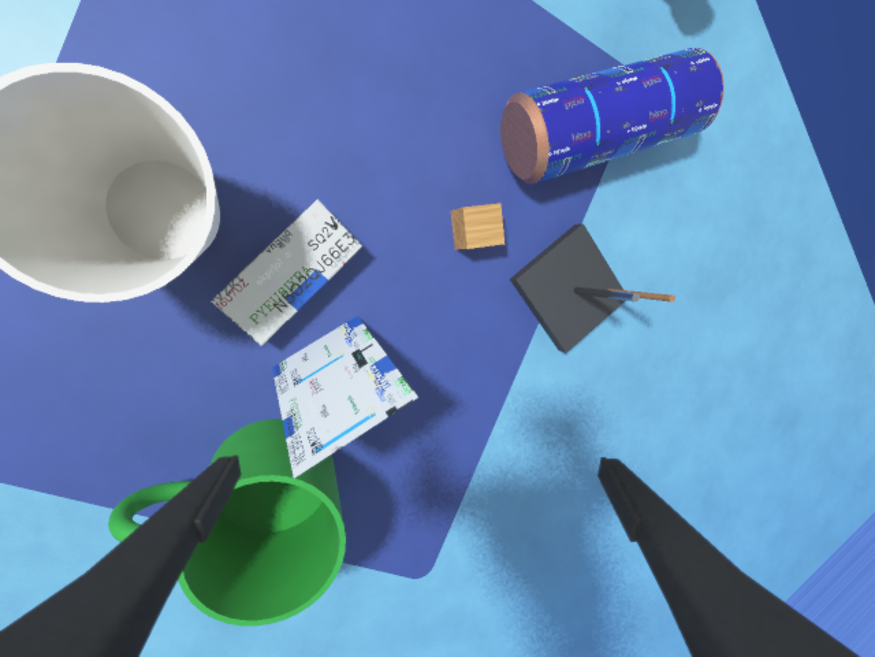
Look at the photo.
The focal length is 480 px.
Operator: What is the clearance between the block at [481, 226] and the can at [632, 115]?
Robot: about 0.9 inches
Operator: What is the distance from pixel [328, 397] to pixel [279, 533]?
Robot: about 5.0 inches
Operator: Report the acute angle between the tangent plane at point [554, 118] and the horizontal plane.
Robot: about 9 deg
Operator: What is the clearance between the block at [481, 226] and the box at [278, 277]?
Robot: about 2.5 inches
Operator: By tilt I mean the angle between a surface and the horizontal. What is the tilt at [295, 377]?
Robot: about 77 deg
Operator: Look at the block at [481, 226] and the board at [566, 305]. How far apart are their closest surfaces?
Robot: about 1.1 inches
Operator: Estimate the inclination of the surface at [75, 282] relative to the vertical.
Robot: about 8 deg
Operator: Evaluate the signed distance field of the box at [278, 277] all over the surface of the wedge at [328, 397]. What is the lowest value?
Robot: about 0.7 inches
